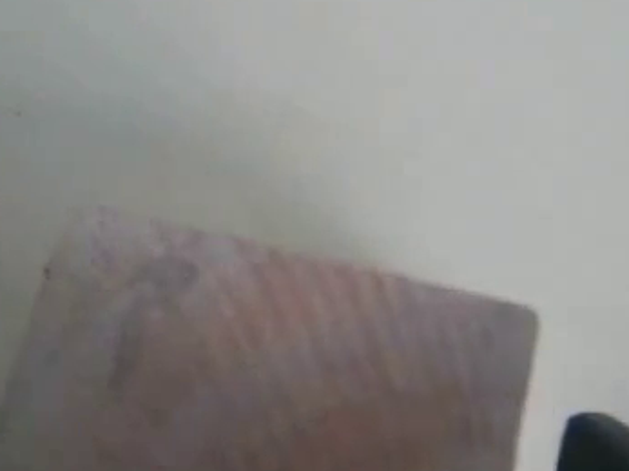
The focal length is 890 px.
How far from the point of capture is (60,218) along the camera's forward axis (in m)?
0.18

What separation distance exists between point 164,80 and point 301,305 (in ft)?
0.30

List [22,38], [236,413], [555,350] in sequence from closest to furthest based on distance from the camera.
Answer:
[236,413]
[555,350]
[22,38]

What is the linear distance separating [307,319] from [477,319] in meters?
0.02

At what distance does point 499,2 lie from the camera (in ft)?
0.58

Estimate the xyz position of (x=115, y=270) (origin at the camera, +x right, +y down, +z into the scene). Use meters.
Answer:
(-0.024, 0.004, 0.107)

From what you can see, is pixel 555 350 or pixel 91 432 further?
pixel 555 350

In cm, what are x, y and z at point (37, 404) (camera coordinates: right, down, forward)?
(-3.3, 2.0, 10.4)

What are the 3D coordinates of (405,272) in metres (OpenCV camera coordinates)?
(0.017, 0.007, 0.167)

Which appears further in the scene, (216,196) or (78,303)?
(216,196)

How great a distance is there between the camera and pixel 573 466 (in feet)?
0.38

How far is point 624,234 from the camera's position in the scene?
0.540 feet

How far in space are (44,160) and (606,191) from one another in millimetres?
109

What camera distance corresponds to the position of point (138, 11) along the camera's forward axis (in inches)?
7.27

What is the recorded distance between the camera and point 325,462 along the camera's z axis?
9.9 cm

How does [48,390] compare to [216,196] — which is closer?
[48,390]

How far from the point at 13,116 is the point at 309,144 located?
6.2 centimetres

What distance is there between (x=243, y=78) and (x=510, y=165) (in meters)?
0.06

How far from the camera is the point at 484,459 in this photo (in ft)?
0.32

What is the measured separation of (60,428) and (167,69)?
0.316 feet

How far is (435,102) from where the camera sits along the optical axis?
0.17 m

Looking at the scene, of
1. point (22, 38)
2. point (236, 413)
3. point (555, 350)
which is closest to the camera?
point (236, 413)

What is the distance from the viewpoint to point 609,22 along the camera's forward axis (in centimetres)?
17.4
